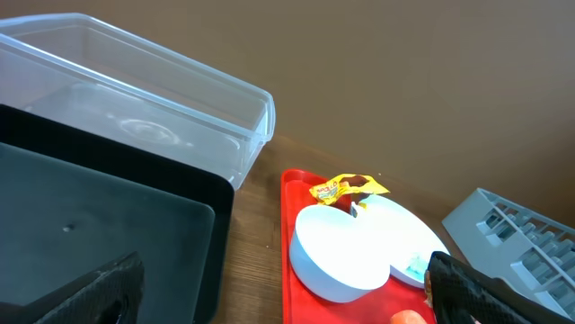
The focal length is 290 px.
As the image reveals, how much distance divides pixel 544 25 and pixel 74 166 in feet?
2.607

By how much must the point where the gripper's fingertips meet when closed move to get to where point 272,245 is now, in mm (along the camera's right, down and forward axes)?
(-17, 64, 251)

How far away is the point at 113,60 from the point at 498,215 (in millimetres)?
697

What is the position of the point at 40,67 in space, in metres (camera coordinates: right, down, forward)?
(-0.251, -0.098, 0.294)

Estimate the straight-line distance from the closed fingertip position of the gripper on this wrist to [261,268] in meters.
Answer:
0.231

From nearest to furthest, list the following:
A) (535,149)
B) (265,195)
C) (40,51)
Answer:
(40,51)
(265,195)
(535,149)

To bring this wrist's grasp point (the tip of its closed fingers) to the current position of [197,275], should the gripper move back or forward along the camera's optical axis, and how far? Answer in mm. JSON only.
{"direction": "forward", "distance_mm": 173}

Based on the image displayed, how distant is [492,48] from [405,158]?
27.4 cm

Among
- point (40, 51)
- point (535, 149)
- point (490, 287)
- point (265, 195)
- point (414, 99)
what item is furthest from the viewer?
point (535, 149)

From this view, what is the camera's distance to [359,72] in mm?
574

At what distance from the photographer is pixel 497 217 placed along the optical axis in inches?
20.22

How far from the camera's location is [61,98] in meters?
0.314

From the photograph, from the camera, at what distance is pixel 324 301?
30.8cm

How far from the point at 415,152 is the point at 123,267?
2.239ft

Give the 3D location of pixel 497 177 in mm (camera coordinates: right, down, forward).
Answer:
(522, 36, 719)

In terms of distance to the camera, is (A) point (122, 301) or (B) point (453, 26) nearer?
(A) point (122, 301)

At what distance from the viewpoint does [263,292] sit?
287 millimetres

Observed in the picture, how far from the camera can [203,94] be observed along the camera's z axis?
0.484 metres

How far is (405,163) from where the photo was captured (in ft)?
2.249

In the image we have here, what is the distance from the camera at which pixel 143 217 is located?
0.962ft

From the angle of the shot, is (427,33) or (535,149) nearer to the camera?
(427,33)

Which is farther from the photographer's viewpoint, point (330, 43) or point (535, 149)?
point (535, 149)

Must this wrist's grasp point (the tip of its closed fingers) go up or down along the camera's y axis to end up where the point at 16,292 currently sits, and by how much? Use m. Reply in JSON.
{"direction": "down", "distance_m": 0.055}

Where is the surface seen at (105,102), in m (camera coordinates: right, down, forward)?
(-0.199, -0.066, 0.315)

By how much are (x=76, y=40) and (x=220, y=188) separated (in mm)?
330

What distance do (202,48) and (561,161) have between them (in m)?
0.864

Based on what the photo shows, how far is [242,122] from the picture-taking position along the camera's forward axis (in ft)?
1.665
